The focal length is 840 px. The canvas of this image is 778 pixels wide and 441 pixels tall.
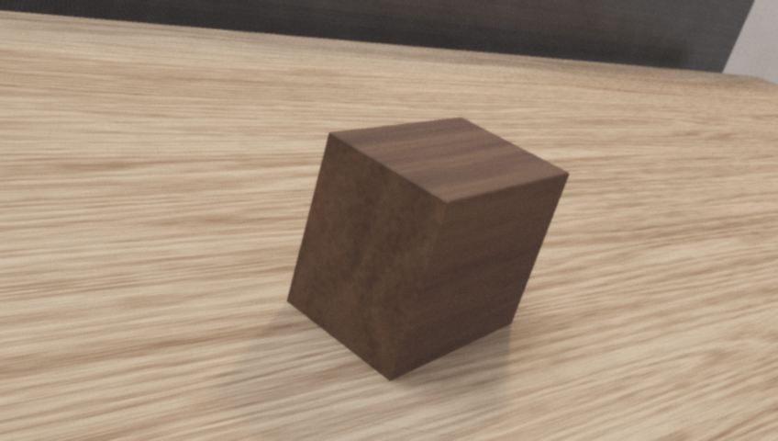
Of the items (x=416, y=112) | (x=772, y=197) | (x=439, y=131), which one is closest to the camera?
(x=439, y=131)

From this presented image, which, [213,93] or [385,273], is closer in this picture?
[385,273]

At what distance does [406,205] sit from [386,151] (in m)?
0.025

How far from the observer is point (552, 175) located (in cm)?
30.5

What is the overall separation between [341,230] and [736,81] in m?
0.907

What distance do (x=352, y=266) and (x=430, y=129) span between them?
2.54 inches

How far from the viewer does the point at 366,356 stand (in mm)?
289

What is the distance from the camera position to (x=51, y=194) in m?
0.337

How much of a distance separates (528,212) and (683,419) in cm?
9.8

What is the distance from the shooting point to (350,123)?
0.513 meters

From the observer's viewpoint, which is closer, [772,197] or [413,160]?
[413,160]

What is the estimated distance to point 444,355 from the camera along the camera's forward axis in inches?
12.08

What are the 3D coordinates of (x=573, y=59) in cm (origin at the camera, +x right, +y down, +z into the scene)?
(21.6, -18.8, 97.8)

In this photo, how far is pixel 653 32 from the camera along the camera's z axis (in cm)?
104.5

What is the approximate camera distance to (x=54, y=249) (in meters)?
0.302

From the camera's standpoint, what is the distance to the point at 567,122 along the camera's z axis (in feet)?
2.141

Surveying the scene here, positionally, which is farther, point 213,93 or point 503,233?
point 213,93

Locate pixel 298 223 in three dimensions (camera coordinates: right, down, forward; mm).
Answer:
(-40, 1, 373)

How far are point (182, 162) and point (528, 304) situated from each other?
0.575 ft

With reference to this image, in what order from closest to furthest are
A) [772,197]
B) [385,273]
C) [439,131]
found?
[385,273] → [439,131] → [772,197]

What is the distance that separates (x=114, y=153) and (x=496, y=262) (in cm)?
19.1

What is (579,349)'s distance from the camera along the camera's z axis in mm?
339

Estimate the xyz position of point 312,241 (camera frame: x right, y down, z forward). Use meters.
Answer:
(-0.027, 0.007, 0.298)
